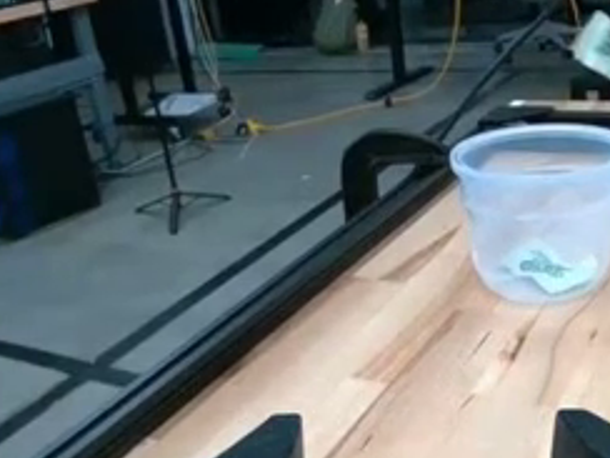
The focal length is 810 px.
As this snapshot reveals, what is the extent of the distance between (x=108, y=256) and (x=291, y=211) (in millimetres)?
689

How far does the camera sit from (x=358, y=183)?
2.426 ft

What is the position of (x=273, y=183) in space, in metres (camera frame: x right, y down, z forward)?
(-0.122, -0.180, 3.437)

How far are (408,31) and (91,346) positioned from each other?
3369mm

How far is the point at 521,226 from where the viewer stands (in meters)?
0.451

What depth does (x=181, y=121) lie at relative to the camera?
4.080 m

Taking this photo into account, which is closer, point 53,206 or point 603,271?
point 603,271

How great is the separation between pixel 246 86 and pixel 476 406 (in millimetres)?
4845

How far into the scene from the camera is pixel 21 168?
3319 mm

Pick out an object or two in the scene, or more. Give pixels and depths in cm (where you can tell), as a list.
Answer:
- black rail (233,339): 46.9 cm
- packet (603,46)

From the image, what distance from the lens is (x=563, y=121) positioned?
798mm

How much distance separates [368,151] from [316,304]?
0.243 m

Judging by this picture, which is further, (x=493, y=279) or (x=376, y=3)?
(x=376, y=3)

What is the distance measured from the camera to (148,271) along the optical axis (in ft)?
9.046

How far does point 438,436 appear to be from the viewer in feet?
1.203

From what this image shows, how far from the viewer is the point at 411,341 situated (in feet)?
1.495

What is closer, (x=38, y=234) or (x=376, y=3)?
(x=38, y=234)

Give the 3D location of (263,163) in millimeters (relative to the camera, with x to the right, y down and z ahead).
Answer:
(-177, -285, 3724)
